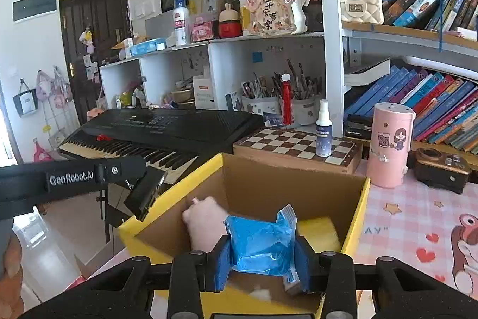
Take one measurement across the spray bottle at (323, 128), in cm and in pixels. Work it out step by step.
Actual size ≈ 11.9 cm
Endpoints: (323, 157), (324, 99)
Size in the image = √((324 - 323)² + (157 - 99)²) = 58 px
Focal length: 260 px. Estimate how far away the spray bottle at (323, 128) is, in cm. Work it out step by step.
Depth = focal length · actual size / size in the image = 260 · 11.9 / 58 = 53.3 cm
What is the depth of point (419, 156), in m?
0.501
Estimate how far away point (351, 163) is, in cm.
52.1
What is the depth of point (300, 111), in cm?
80.6
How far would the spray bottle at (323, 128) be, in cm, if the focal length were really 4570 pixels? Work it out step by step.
Depth = focal length · actual size / size in the image = 4570 · 11.9 / 58 = 937.6 cm
